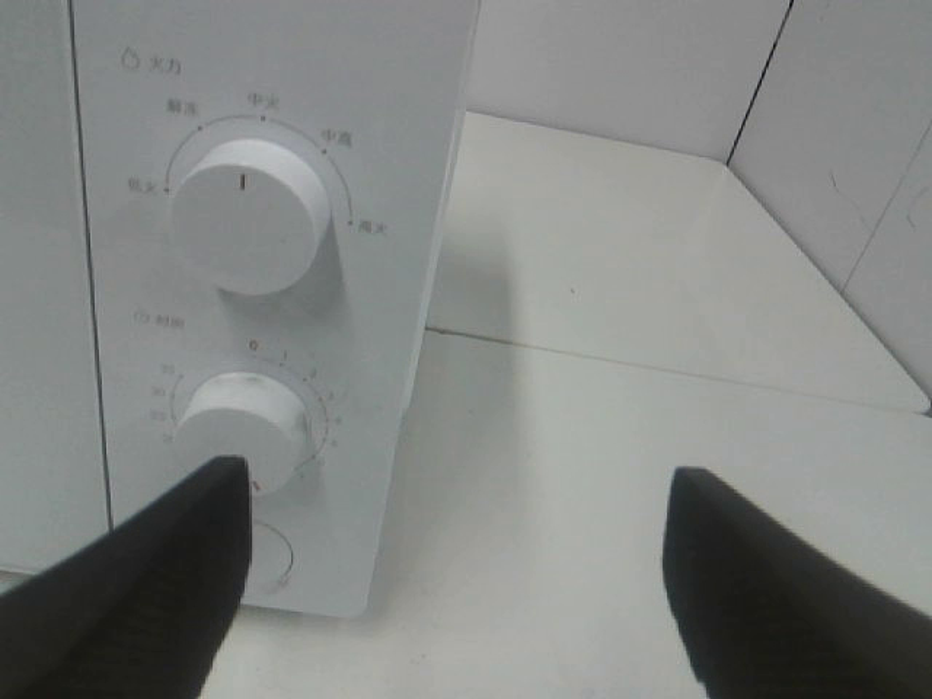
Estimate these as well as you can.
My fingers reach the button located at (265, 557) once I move 68 millimeters to the left, 96 millimeters down and 110 millimeters forward.
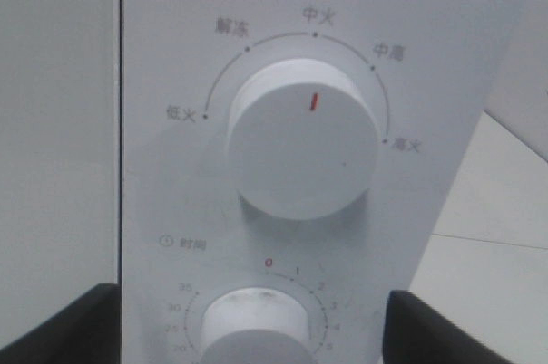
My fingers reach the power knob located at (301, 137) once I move 10 millimeters to the right, 49 millimeters up and 1 millimeter back.
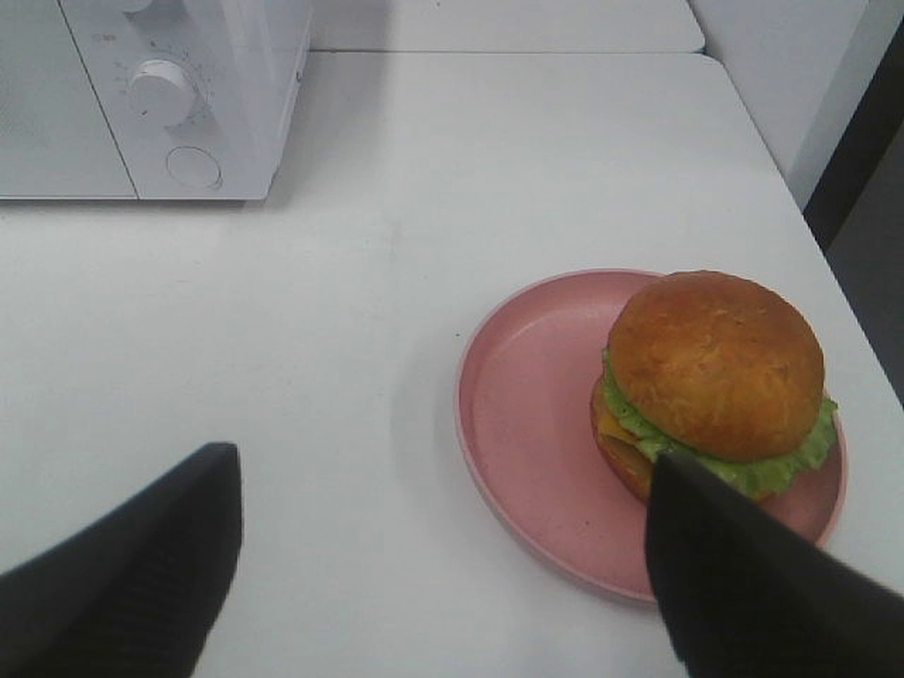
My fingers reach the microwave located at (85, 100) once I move 221 millimeters to the left, 38 millimeters up and 366 millimeters forward.
